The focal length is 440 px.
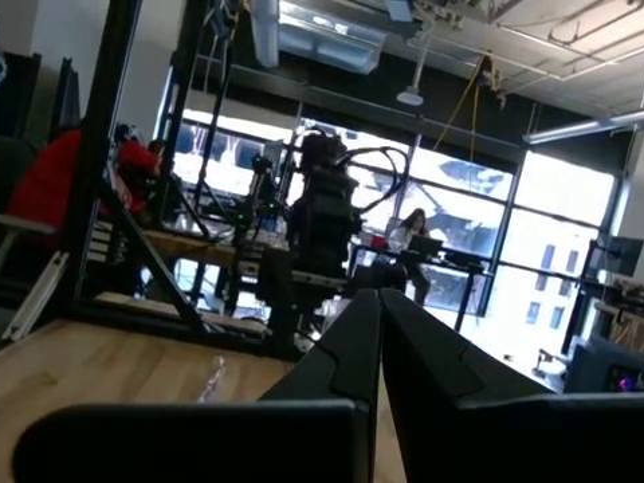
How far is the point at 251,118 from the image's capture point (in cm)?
431.1

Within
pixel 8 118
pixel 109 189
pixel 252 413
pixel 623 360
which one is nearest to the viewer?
pixel 252 413

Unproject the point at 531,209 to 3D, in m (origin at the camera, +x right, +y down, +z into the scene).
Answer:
(2.276, -0.342, 4.608)

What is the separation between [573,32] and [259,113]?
2797mm

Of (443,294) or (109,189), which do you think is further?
(443,294)

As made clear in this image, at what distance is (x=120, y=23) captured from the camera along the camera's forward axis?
68.3 cm

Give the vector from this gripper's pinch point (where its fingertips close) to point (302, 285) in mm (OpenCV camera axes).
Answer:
(-38, 32, 392)

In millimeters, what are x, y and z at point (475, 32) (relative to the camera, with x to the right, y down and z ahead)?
(1295, -1756, 3583)

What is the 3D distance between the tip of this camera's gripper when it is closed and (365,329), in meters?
0.03

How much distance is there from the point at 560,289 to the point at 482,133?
74.71 inches

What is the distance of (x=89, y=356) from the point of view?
2.006ft

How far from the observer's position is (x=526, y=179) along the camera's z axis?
4.57m

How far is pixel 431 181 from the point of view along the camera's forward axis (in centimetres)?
454.2

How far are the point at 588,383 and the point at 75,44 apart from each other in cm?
470.3

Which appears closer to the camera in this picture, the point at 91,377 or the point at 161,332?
the point at 91,377

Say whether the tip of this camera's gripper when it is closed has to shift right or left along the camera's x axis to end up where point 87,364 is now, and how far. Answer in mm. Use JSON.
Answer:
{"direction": "left", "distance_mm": 323}

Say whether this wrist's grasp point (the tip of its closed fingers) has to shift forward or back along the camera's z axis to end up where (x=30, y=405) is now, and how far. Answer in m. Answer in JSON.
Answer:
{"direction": "forward", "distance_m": 0.367}

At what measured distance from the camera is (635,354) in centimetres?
294.1

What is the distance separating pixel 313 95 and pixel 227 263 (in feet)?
9.97

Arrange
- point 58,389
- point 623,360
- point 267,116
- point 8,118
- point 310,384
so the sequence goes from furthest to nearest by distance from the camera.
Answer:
point 267,116 > point 8,118 > point 623,360 > point 58,389 > point 310,384

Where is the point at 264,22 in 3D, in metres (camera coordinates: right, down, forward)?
(-0.425, -1.650, 3.290)

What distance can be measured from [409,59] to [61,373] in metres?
4.41

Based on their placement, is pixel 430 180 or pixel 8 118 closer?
pixel 8 118

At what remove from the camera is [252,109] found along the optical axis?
4.30 metres

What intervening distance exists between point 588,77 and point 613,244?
59.57 inches

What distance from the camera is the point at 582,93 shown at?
158.90 inches

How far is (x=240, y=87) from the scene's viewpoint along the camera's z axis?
4264 mm
